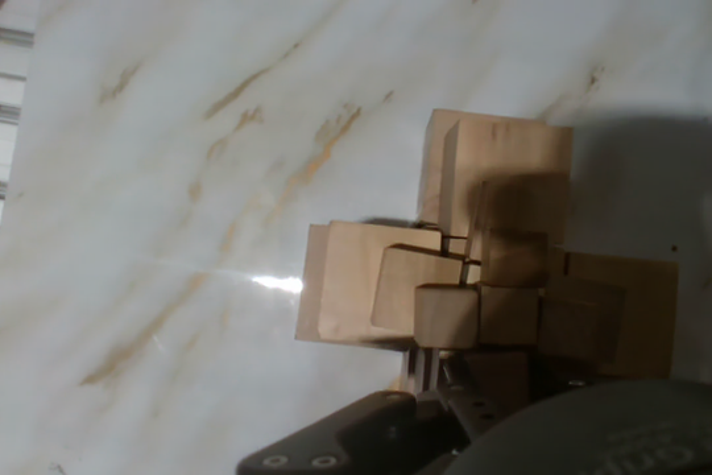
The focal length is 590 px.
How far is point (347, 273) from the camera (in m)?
0.247
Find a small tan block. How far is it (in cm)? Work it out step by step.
Pixel: (447, 302)
Endpoints: (415, 317), (477, 317)
Size in pixels = 477 − 415 = 62 px
Real size ≈ 2.1 cm
Distance from the camera = focal length × real size / size in pixels = 590 × 2.1 / 62 = 20.0 cm
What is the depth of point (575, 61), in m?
0.364
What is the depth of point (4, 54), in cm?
35.3
